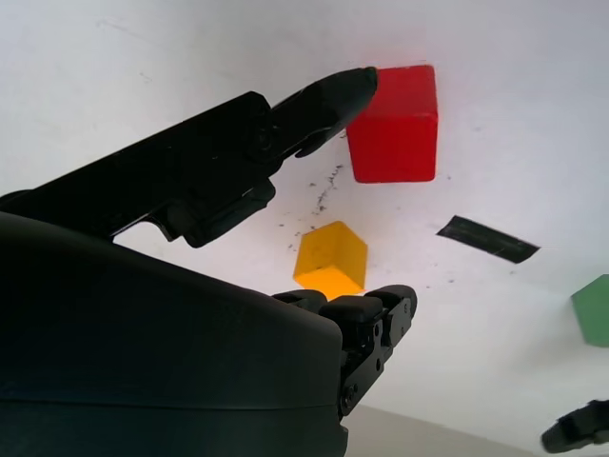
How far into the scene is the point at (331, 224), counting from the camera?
34.4 cm

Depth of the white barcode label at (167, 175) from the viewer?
no white barcode label visible

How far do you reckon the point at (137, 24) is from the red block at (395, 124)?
17.4 cm

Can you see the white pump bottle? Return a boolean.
false

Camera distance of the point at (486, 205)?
29.2 cm

